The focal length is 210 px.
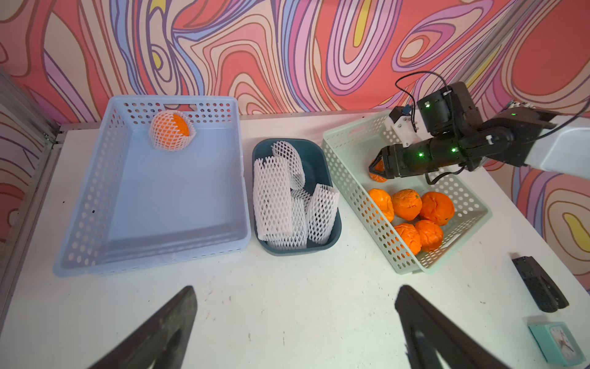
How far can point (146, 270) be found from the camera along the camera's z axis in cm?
35.1

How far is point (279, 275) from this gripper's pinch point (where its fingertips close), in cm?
31.4

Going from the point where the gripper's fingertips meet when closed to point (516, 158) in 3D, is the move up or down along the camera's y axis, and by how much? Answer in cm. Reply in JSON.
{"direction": "up", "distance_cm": 8.1}

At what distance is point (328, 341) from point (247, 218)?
9.26 inches

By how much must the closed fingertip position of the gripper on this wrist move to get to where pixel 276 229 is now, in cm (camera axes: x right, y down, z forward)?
(-3.3, 2.5, 24.6)

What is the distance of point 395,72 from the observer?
647 millimetres

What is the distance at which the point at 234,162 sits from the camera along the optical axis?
492mm

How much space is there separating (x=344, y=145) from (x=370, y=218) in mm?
212

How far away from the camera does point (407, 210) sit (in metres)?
0.46

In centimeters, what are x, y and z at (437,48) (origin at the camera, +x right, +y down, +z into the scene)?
(42.3, -37.3, 61.9)

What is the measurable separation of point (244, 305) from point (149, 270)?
17.2 cm

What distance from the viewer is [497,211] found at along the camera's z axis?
0.57 metres

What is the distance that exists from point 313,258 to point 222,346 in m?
0.20

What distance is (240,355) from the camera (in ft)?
1.04

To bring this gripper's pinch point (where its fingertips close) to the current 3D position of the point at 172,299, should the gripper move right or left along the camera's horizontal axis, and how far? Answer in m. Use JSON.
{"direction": "left", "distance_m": 0.049}

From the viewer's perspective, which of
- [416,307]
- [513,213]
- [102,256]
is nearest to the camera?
[416,307]

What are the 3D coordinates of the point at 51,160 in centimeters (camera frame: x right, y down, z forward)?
(-51.6, -4.2, 43.3)

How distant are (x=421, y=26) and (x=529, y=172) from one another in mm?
496

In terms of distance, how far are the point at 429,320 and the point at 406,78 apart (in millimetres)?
772

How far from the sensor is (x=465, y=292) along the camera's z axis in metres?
0.43

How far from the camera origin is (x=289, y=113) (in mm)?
654

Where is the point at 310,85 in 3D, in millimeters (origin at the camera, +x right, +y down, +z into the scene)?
(41, -261, 603)

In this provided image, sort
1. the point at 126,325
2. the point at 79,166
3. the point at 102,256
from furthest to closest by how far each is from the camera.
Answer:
the point at 79,166 > the point at 102,256 > the point at 126,325

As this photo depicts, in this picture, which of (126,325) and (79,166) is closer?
(126,325)

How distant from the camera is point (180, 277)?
0.36 metres

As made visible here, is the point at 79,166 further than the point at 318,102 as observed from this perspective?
No

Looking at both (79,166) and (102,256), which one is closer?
(102,256)
